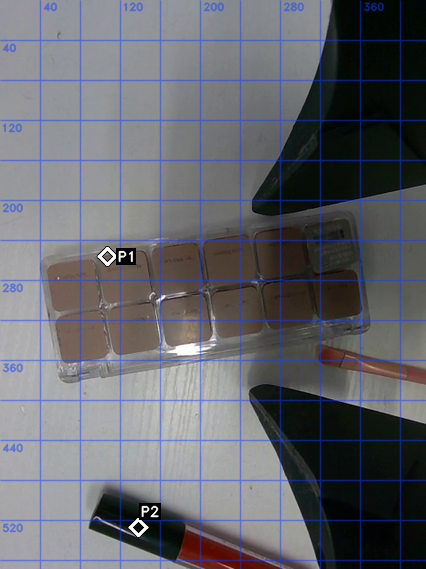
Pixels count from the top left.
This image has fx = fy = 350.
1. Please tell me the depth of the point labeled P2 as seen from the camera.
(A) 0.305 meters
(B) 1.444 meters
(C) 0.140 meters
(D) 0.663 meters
C
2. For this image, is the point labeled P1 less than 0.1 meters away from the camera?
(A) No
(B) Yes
A
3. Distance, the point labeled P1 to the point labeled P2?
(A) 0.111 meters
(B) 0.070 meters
A
